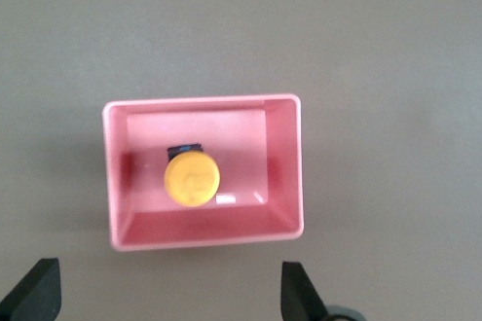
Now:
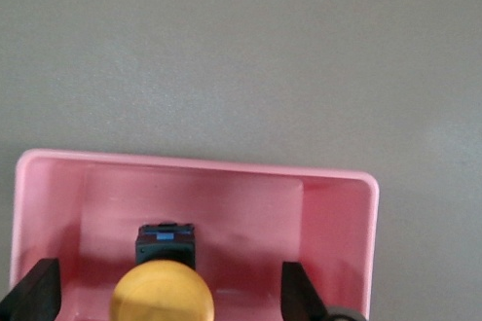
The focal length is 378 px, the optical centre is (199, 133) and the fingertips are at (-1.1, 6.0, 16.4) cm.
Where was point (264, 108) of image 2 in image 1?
[235, 66]
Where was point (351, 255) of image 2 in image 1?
[290, 144]
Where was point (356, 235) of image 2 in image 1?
[292, 131]
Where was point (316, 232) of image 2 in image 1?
[274, 138]
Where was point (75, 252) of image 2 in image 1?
[128, 169]
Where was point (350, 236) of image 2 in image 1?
[289, 133]
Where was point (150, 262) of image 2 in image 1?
[181, 154]
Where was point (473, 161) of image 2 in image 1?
[371, 86]
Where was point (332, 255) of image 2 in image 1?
[282, 149]
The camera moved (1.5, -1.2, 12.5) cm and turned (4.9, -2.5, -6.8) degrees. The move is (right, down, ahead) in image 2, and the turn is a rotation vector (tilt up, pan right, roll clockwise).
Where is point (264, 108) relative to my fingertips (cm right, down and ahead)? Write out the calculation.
Same point in image 1: (235, 66)
Lens distortion: small
Corrected for the turn = (235, 66) rotated by (-4.9, 2.5, 6.8) degrees = (257, 104)
Shift in x = 257 - 264 = -7 px, too small to triangulate
Depth ~ 22.0 cm
Right of the camera = (x - centre x) * depth / focal length = (264 - 199) * 22.0 / 378 = 3.8 cm
Down from the camera = (y - centre y) * depth / focal length = (108 - 133) * 22.0 / 378 = -1.5 cm
Offset = (right, down, depth) - fingertips = (3.8, -1.5, 22.0) - (-1.1, 6.0, 16.4) = (4.9, -7.5, 5.6) cm
Between the fingers? no
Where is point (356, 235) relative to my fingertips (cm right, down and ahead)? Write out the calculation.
Same point in image 1: (292, 131)
Lens distortion: small
Corrected for the turn = (292, 131) rotated by (-4.9, 2.5, 6.8) degrees = (308, 176)
Shift in y = 176 - 235 = -59 px
Pixels from centre = 176 - 133 = 43 px
Depth = (focal length * move down - pixels from centre * move ahead) / shift = (378 * (-1.2) - 43 * 12.5) / (-59) = (-453.6 - 537.5) / (-59) = -991.1 / (-59) = 16.8 cm
Right of the camera = (x - centre x) * depth / focal length = (356 - 199) * 16.8 / 378 = 7.0 cm
Down from the camera = (y - centre y) * depth / focal length = (235 - 133) * 16.8 / 378 = 4.5 cm
Offset = (right, down, depth) - fingertips = (7.0, 4.5, 16.8) - (-1.1, 6.0, 16.4) = (8.1, -1.5, 0.4) cm
Between the fingers? no
